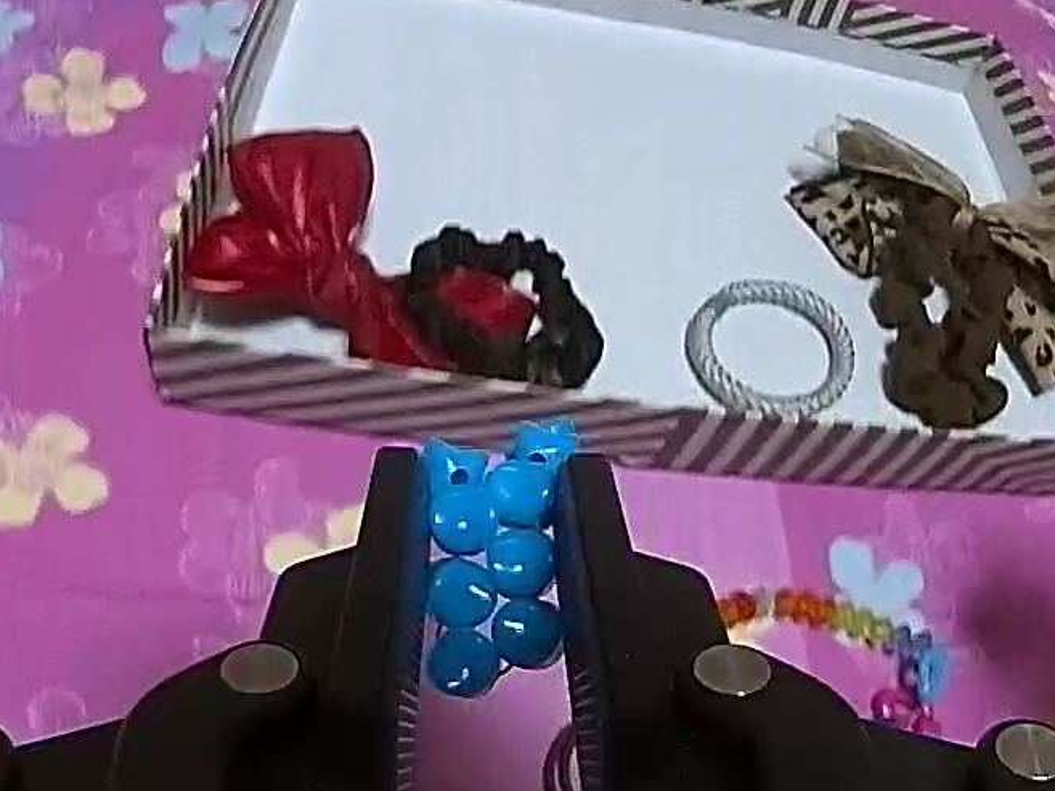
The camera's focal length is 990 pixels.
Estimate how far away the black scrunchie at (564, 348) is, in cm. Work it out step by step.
Real size ≈ 6.2 cm
Edge pixels: (398, 286), (593, 320)
Size in the image = √((593 - 398)² + (320 - 286)²) = 198 px
Distance from the camera = focal length · real size / size in the image = 990 · 6.2 / 198 = 31.0 cm
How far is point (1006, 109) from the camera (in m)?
0.407
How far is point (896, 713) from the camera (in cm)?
24.1
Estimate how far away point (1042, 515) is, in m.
0.293
